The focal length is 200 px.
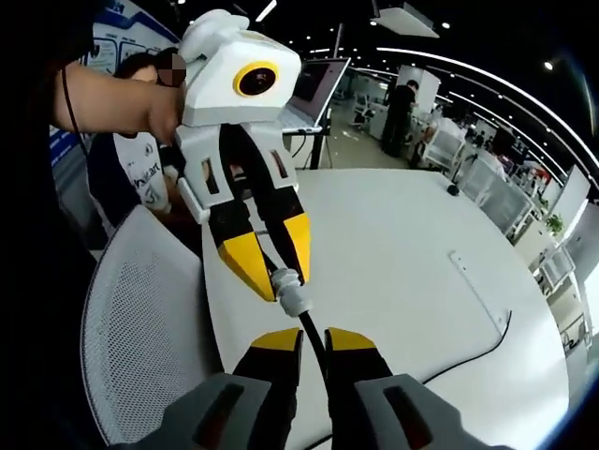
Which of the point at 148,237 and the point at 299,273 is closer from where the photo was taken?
the point at 299,273

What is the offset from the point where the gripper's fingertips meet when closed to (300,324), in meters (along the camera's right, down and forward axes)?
(-0.013, 0.082, 0.164)

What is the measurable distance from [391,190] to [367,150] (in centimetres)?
296.2

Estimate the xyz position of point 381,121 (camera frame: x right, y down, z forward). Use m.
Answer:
(1.559, -2.331, 3.469)

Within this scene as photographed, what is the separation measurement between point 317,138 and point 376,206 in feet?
1.183

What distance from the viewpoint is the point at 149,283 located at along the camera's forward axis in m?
0.203

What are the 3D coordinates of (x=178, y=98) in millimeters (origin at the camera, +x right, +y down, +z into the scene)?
(-100, -104, 103)

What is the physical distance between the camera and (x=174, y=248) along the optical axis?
0.281 m

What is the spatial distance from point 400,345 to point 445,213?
56.2cm

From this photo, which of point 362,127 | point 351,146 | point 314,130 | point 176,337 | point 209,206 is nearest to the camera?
point 209,206

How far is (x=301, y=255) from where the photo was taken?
0.447ft

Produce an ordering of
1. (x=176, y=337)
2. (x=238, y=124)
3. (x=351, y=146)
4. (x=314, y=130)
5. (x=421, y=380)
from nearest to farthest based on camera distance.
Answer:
(x=238, y=124) < (x=176, y=337) < (x=421, y=380) < (x=314, y=130) < (x=351, y=146)

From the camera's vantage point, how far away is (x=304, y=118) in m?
0.555

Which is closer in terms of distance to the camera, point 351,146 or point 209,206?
point 209,206

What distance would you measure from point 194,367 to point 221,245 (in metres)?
0.235

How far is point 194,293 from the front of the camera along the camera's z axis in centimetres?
29.4

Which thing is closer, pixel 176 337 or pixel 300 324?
pixel 176 337

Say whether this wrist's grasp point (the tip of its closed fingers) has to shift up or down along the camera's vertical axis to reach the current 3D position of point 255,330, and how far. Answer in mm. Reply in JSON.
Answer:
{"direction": "down", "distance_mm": 87}

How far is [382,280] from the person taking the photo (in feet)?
1.218

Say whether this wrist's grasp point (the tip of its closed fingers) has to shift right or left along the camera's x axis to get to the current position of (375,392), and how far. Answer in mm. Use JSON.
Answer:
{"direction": "right", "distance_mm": 19}

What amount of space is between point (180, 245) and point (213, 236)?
0.253m

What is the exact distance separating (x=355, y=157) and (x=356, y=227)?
2.680m

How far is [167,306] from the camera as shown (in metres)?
0.219

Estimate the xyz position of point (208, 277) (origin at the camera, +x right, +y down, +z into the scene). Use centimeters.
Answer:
(-17.6, 8.0, 31.7)

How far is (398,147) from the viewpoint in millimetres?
3182

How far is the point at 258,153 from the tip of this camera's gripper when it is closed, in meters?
0.128

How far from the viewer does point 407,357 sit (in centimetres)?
25.9
